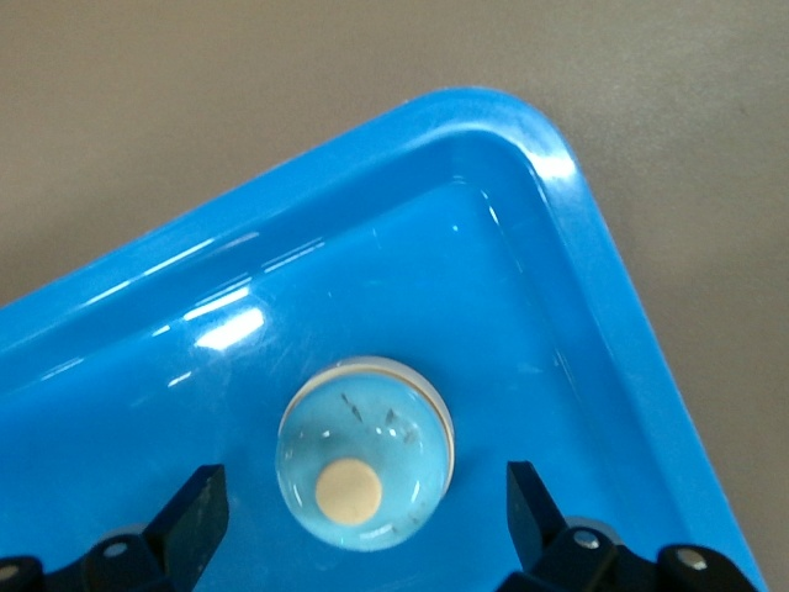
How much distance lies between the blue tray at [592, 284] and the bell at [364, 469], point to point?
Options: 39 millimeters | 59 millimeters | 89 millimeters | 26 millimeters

89 millimeters

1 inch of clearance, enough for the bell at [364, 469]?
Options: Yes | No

No

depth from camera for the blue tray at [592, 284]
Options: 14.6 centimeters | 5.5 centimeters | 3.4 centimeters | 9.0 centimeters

14.6 centimeters

